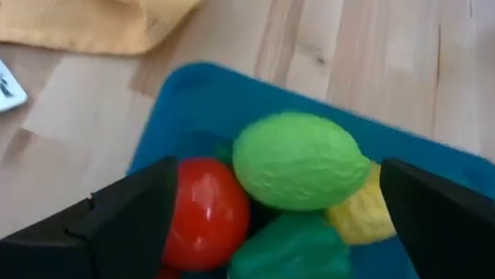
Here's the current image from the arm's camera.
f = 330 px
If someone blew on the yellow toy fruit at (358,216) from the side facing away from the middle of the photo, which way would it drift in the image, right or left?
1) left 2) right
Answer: 1
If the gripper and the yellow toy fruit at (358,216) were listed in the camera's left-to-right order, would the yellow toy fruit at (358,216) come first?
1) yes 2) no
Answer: 2
